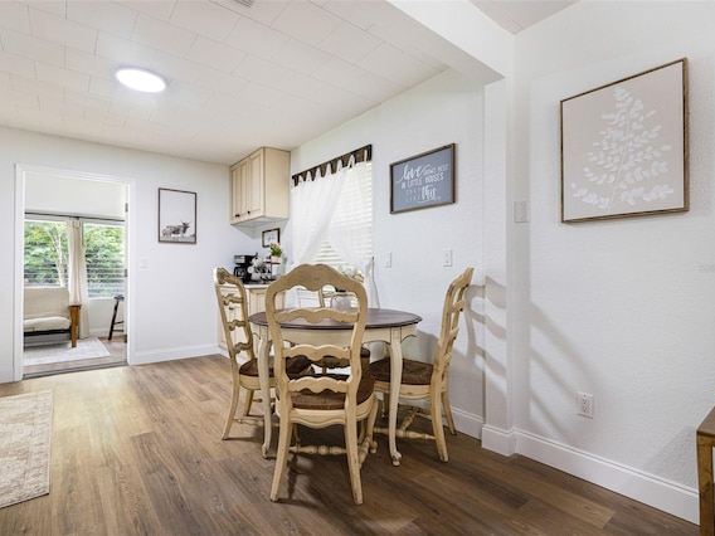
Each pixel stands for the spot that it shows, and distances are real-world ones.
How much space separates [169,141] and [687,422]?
4599 millimetres

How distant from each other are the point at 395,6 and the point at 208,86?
1731 millimetres

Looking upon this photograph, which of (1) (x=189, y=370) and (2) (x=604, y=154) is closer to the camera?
(2) (x=604, y=154)

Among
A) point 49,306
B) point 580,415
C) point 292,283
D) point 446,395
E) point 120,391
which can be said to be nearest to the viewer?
point 292,283

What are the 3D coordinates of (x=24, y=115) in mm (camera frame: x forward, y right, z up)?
(3198, -2975, 1364)

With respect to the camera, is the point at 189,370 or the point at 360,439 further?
the point at 189,370

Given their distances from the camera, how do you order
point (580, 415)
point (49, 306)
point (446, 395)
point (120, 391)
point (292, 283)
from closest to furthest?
point (292, 283), point (580, 415), point (446, 395), point (120, 391), point (49, 306)

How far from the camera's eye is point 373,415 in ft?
6.84

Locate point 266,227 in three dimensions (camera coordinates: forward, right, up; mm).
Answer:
(4783, -1190, 529)

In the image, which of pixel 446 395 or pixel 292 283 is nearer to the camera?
pixel 292 283

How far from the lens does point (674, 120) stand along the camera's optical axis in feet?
5.42

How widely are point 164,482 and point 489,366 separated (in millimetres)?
1861

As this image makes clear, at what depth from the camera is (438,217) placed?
2640 millimetres

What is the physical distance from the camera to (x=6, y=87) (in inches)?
106

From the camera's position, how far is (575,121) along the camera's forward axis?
6.41 ft

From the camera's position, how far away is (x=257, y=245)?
5013mm

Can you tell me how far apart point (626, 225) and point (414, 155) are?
1453mm

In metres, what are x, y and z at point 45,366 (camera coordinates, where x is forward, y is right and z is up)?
(4.09, -3.55, -1.13)

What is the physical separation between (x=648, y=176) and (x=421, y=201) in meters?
1.32

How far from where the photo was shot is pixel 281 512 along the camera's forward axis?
1.59 meters

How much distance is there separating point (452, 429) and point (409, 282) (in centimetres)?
104

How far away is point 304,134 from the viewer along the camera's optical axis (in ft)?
12.4

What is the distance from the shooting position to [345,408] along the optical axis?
1712mm
